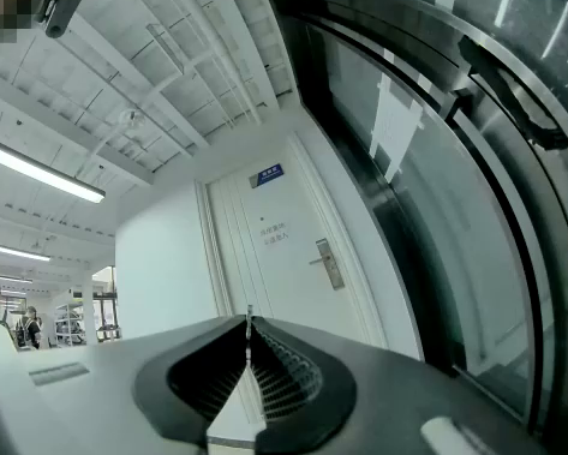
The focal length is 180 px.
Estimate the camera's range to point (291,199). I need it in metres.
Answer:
Around 1.322 m.
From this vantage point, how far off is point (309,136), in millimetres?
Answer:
1374 mm.
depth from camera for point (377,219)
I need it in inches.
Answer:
It's about 40.8 in away.
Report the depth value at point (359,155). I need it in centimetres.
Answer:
That's 113.5 cm.
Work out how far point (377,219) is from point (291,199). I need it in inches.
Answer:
I get 23.5 in.
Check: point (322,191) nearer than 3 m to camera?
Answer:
Yes
